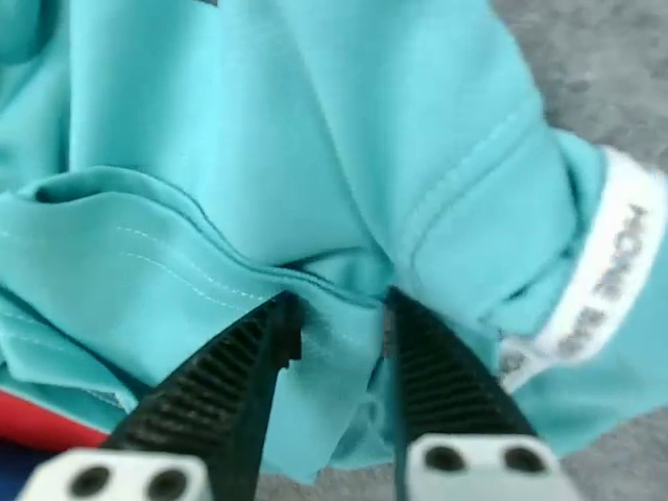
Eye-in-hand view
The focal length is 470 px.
Please report the distance between the lens and the teal shirt located at (x=261, y=136). In cm, please. Format: JSON
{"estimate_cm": 10.9}

Depth reading at point (x=234, y=135)? In cm, please. Format: JSON
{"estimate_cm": 11.0}

Determine whether point (x=503, y=243) is located at a distance greater than 4.2 cm from the camera. Format: JSON
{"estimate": true}

Which would the camera see as farther away: point (x=650, y=48) or point (x=33, y=94)? Format: JSON
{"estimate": "point (x=33, y=94)"}

